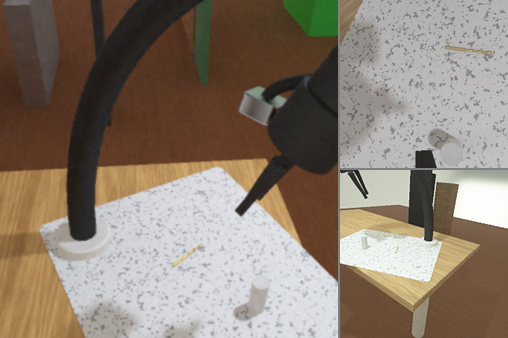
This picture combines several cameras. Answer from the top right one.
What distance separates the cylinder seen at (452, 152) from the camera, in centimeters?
Around 23.2 cm

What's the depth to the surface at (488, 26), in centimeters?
Around 30.3 cm

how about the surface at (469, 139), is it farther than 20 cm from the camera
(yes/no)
Yes

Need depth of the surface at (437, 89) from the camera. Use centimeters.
Around 30.2 cm

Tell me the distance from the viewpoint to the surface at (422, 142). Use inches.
Around 11.6 in

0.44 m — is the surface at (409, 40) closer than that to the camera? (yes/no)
Yes

